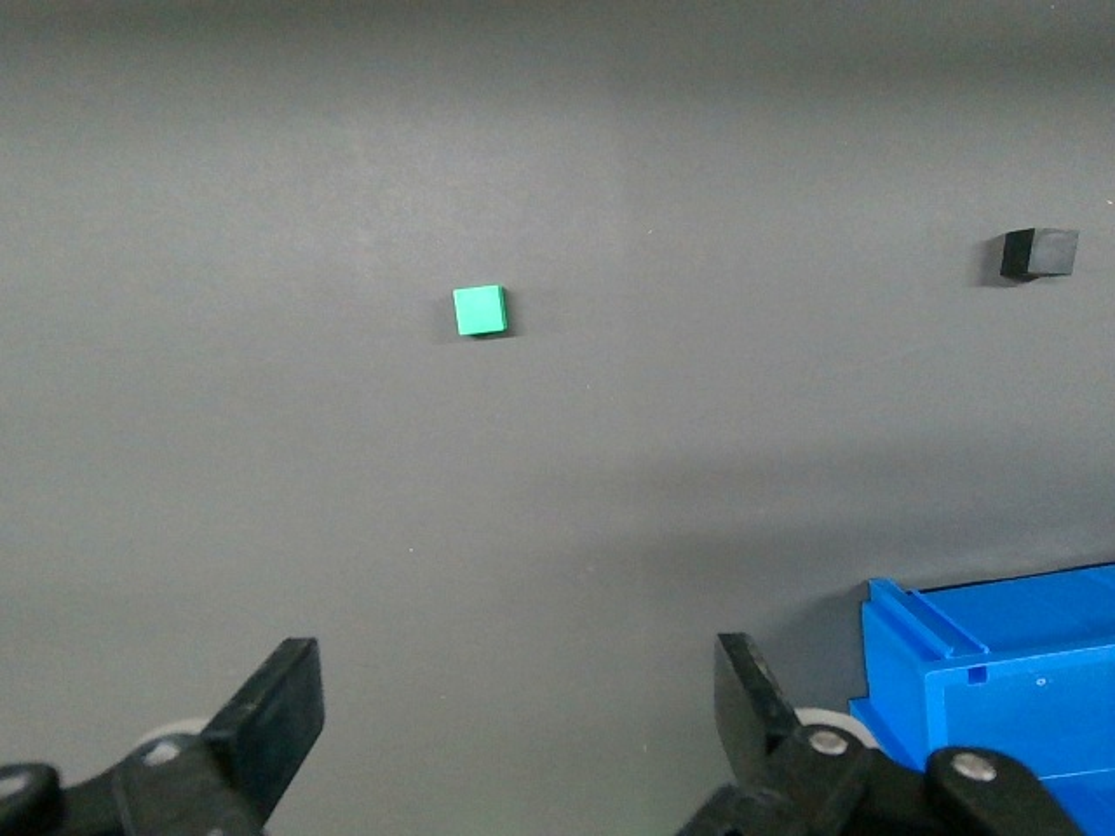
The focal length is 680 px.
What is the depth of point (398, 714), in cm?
62.0
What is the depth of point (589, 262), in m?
0.550
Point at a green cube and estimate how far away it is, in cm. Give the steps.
Position in the image: (481, 312)
Endpoints: (478, 288), (483, 333)
Size in the image = √((483 - 478)² + (333 - 288)²) = 45 px
Real size ≈ 3.6 cm
Depth = focal length × real size / size in the image = 680 × 3.6 / 45 = 54.4 cm
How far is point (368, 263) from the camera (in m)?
0.551
